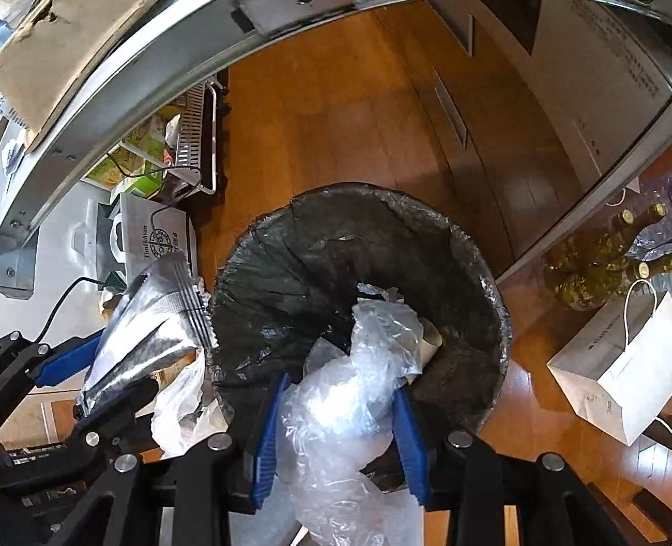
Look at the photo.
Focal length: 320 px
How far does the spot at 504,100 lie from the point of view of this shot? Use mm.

248 mm.

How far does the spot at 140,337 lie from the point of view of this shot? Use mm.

128 mm.

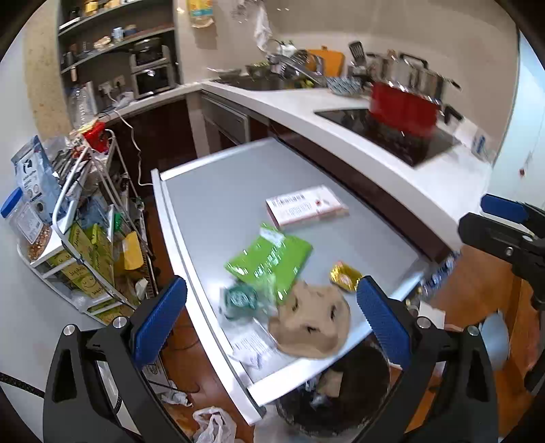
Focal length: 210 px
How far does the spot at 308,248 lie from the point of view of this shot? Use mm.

328 mm.

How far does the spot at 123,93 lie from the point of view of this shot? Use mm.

901 mm.

